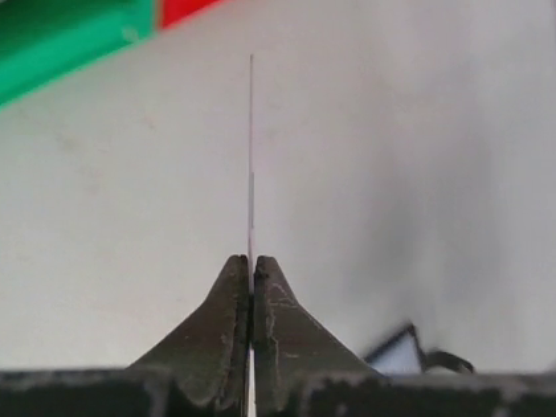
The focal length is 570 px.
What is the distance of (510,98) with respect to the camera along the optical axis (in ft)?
1.80

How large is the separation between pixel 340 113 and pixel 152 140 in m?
0.15

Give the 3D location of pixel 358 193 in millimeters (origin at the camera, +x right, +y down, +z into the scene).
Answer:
(63, -12, 456)

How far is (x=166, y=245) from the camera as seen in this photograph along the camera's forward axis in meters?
0.37

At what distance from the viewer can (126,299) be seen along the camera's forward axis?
14.11 inches

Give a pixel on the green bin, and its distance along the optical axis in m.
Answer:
[41,65], 0.271 m

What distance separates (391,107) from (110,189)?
0.24 metres

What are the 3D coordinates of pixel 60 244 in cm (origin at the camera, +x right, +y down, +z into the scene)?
(-12.8, 2.1, 32.9)

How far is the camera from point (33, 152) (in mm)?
312

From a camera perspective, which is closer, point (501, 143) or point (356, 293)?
point (356, 293)

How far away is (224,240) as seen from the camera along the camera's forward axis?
1.290 ft

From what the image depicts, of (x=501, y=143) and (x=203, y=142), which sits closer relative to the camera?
(x=203, y=142)

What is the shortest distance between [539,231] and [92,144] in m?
0.49

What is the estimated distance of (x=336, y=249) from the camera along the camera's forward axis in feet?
1.49

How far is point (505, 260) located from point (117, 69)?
1.429 feet

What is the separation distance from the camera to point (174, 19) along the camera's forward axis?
307 millimetres

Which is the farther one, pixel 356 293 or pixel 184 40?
pixel 356 293

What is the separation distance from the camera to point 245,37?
0.38 metres
